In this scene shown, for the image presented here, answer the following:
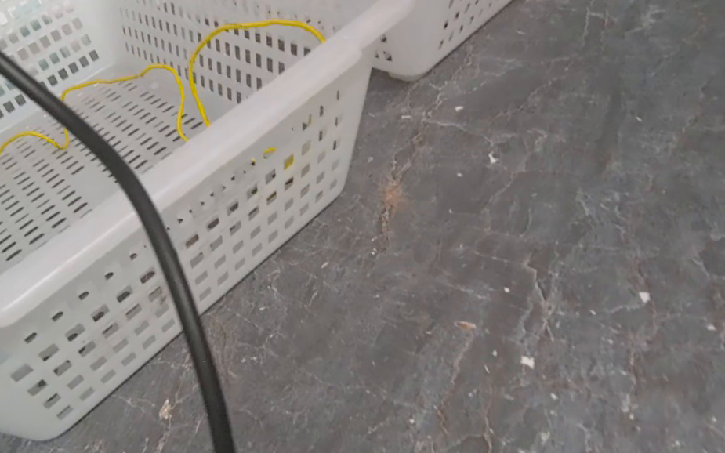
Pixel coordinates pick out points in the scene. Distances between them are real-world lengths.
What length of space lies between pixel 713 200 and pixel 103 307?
10.13 inches

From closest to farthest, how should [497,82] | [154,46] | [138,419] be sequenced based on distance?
[138,419] → [497,82] → [154,46]

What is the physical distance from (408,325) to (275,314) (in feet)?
0.19

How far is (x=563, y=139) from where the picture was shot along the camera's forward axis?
306 millimetres

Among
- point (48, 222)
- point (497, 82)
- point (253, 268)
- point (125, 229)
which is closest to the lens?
point (125, 229)

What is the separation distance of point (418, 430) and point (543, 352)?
56 mm

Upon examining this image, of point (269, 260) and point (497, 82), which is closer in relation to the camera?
point (269, 260)

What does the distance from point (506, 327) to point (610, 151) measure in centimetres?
11.4

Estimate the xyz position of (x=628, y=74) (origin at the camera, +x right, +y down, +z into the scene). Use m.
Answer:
(0.141, -0.080, 0.339)

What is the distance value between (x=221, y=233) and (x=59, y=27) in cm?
30.6

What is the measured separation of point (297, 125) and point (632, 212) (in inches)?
6.16

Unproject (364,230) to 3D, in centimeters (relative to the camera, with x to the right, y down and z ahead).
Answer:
(-0.1, 0.2, 27.3)

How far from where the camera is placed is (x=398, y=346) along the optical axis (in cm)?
22.9

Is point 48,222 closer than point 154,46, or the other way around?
point 48,222

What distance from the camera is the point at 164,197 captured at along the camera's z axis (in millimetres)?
145

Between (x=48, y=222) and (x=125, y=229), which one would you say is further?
(x=48, y=222)

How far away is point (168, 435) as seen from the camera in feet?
0.68

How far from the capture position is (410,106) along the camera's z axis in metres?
0.34

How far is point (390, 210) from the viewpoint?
28.2cm

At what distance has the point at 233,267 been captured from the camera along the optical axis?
232 mm

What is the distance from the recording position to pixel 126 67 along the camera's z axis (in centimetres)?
41.3

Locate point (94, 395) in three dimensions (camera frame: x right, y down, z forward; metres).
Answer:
(-0.111, 0.066, 0.200)

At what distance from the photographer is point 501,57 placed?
1.196 feet
